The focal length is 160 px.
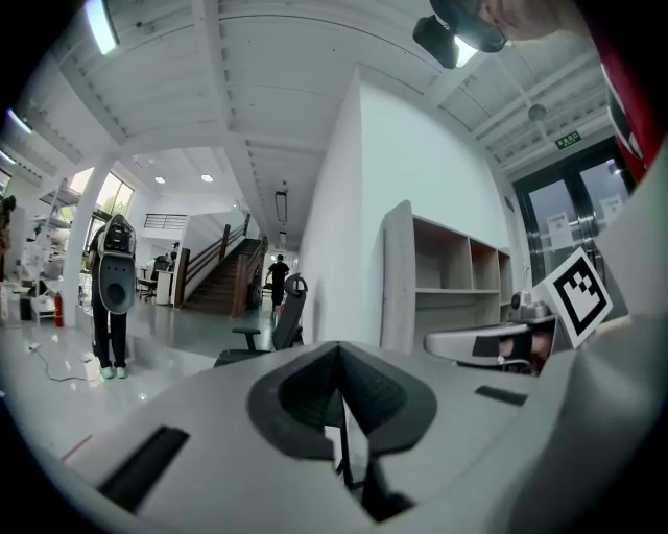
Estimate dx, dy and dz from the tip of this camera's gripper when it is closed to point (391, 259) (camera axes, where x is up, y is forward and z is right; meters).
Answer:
(0.076, 0.358, 0.164)

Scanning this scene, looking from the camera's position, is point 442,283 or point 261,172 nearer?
point 442,283

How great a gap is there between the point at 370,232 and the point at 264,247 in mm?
4568

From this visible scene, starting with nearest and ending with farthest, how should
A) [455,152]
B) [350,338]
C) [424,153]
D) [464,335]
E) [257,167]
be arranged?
[464,335] < [350,338] < [424,153] < [455,152] < [257,167]

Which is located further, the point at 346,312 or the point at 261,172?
the point at 261,172

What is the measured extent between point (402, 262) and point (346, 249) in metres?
0.264

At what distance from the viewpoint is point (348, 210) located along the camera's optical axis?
0.663 meters

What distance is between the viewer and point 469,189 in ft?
2.471

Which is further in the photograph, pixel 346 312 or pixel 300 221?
pixel 300 221

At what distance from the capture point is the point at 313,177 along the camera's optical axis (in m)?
2.303

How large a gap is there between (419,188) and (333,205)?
20.01 inches

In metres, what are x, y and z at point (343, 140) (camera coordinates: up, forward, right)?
(0.827, 0.867, 0.052)

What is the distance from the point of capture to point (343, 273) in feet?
2.067

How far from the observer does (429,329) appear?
542 millimetres

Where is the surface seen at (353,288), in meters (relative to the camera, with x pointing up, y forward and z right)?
(-0.074, 0.525, 0.059)

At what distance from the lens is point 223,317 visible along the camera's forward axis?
2443mm

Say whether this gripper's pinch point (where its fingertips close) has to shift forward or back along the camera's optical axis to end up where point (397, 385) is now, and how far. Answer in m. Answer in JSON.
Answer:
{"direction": "back", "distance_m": 0.056}

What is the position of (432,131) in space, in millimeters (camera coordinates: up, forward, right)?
(887, 747, 635)

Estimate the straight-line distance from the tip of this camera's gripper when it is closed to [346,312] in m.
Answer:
0.478

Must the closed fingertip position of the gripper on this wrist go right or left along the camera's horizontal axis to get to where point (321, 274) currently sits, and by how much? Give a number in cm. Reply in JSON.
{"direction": "left", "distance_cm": 10.2}

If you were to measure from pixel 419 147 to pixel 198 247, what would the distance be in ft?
13.851

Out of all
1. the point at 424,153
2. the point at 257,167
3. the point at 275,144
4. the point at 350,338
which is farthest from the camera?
the point at 257,167

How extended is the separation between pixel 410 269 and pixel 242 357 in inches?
43.37

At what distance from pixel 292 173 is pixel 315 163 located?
44.9 centimetres

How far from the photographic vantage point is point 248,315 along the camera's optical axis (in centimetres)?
287.8

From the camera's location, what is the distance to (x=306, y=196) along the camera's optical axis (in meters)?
2.808

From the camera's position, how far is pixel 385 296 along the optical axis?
479 millimetres
